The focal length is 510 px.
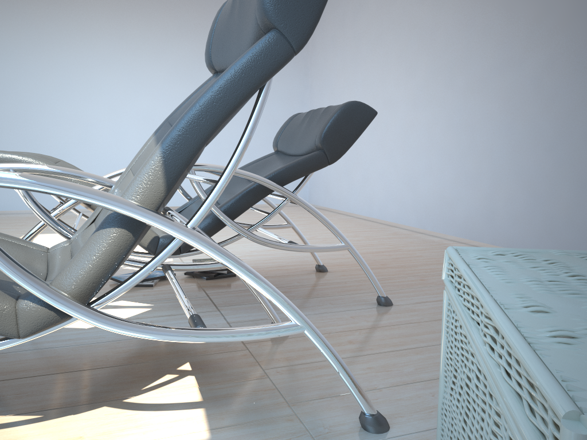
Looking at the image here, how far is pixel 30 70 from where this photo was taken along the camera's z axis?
605 cm

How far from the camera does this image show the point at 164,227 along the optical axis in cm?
106

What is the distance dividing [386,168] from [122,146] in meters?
3.39

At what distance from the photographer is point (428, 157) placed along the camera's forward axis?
15.2 feet

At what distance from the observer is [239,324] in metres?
2.12

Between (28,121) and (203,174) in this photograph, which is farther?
(203,174)

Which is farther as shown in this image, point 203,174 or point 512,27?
point 203,174

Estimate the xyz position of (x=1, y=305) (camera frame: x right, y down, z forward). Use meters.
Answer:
(-0.58, 0.17, 1.02)

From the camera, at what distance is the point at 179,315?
2.23 meters

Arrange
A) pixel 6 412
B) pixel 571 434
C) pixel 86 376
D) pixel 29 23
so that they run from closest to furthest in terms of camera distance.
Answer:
pixel 571 434 → pixel 6 412 → pixel 86 376 → pixel 29 23

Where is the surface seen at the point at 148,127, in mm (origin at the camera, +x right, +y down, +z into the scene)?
(-1874, -1199, 6583)

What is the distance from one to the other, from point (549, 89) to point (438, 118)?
3.93ft

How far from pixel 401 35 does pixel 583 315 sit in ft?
15.9

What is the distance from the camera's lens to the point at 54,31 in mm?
6086

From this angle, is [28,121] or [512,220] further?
[28,121]

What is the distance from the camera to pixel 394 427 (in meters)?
1.32

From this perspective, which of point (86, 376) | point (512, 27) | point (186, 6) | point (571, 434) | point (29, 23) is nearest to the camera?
point (571, 434)

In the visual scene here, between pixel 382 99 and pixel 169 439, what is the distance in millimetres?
4678

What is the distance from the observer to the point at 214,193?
1.16 meters

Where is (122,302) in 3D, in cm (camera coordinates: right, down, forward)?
(-82, 39, 244)

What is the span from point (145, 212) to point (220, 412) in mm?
651

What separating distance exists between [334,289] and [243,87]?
1741 millimetres

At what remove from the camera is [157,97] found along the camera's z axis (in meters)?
6.58
